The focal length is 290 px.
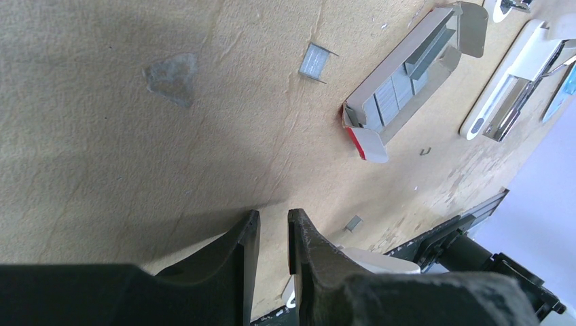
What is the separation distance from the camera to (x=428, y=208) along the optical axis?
350mm

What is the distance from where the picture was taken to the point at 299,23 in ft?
0.349

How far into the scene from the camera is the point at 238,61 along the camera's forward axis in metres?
0.100

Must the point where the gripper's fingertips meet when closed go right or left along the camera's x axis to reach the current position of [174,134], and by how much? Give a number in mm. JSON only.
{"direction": "left", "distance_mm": 33}

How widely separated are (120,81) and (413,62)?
12.8 centimetres

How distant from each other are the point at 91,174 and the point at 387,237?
0.288 meters

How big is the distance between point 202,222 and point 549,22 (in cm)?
29.0

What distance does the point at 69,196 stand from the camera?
9.0cm

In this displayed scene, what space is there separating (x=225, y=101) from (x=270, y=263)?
0.392ft

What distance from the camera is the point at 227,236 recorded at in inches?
4.05

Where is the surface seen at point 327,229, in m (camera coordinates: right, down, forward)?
(0.026, 0.046, 0.213)

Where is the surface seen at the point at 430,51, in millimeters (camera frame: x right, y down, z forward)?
(71, -58, 148)

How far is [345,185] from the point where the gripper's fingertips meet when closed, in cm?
6.3

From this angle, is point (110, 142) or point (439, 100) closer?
point (110, 142)

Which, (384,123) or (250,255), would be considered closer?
(250,255)

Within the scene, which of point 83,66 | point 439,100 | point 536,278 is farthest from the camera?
point 536,278

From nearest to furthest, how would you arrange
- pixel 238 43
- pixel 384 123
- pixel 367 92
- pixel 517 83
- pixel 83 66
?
pixel 83 66 → pixel 238 43 → pixel 367 92 → pixel 384 123 → pixel 517 83

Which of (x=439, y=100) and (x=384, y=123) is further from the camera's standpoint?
(x=439, y=100)

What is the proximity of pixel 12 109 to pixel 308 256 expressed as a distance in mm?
85

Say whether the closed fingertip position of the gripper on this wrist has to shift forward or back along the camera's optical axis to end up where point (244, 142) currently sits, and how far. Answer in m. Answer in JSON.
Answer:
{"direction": "back", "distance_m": 0.027}

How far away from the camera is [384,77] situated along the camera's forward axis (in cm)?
14.0

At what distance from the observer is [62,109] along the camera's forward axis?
7.7 cm

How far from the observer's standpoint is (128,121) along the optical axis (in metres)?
0.089

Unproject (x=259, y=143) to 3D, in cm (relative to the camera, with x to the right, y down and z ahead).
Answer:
(-1.4, -1.0, 12.7)

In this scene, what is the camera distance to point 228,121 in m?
0.111

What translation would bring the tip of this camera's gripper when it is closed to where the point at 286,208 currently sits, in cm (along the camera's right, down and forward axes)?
(0.4, -0.1, 1.8)
